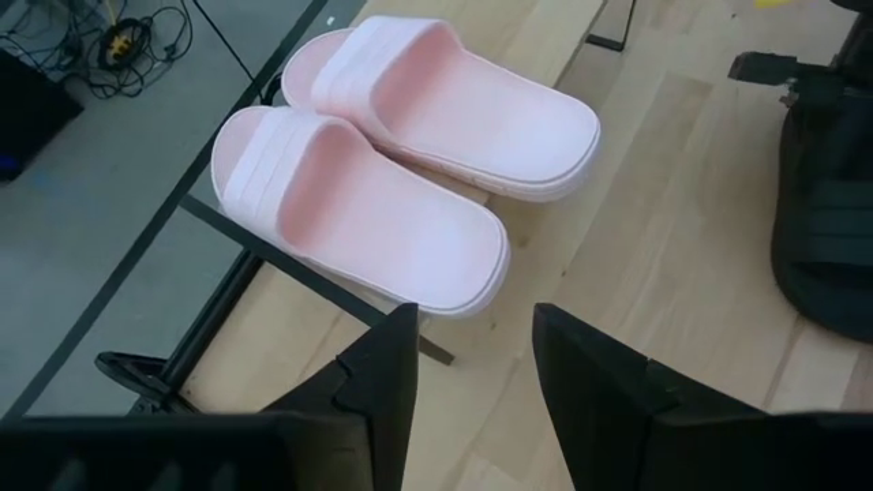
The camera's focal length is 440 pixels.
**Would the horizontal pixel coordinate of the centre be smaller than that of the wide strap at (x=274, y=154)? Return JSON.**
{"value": "no"}

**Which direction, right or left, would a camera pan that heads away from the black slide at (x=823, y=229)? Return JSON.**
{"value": "left"}

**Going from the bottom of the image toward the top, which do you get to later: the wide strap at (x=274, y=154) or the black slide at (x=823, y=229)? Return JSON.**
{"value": "the wide strap"}

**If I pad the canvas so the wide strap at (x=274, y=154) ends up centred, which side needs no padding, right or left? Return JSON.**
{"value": "right"}

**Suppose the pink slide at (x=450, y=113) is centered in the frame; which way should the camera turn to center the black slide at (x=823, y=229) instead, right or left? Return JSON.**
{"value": "right"}

